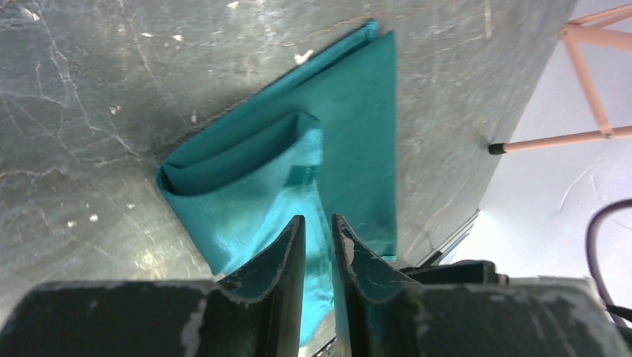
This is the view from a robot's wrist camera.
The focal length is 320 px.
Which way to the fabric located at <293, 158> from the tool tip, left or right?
left
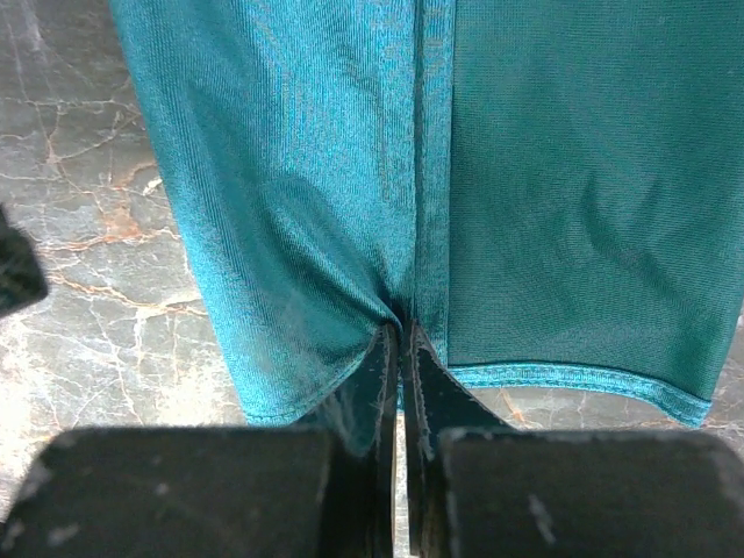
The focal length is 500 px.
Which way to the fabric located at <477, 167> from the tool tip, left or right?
right
